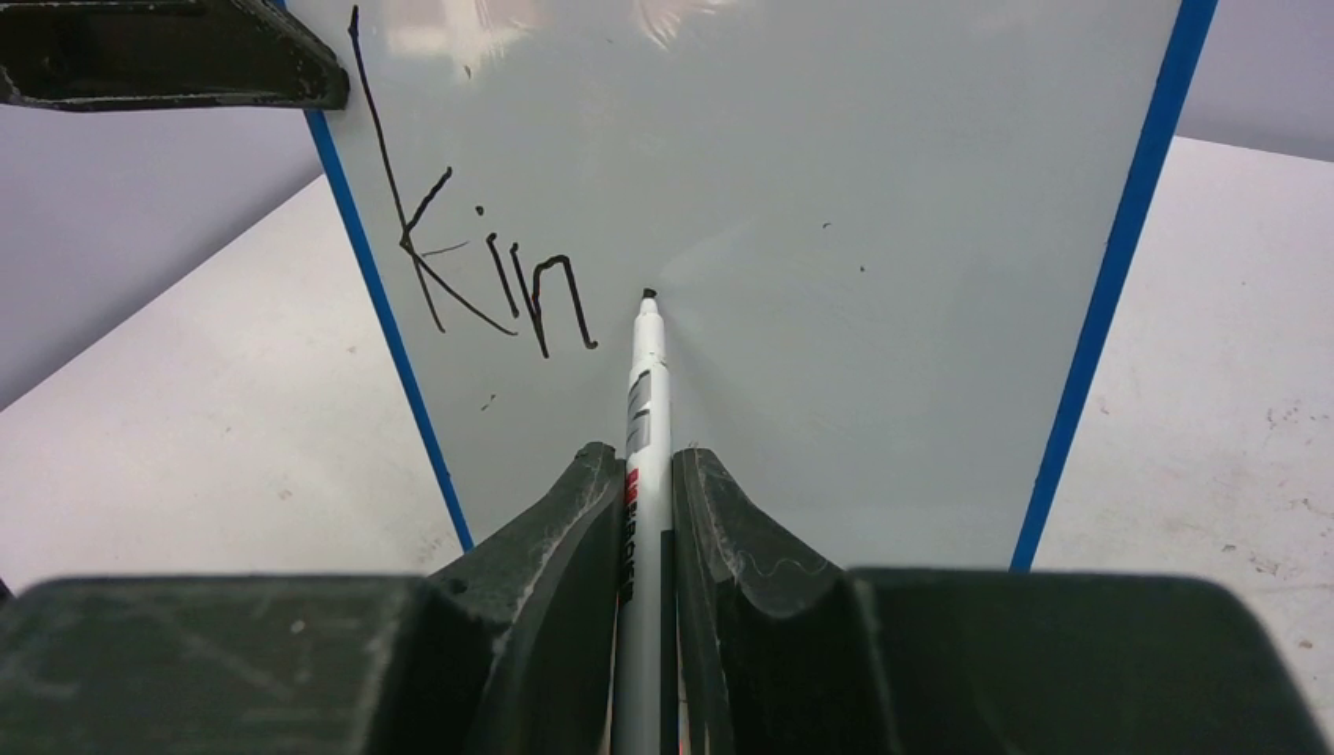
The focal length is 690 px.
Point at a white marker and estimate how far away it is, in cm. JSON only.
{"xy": [645, 620], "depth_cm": 10.3}
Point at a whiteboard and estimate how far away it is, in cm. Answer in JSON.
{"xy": [859, 169], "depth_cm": 16.0}
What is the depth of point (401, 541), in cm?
39.7
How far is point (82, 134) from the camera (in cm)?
52.3
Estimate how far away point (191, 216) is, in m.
0.607
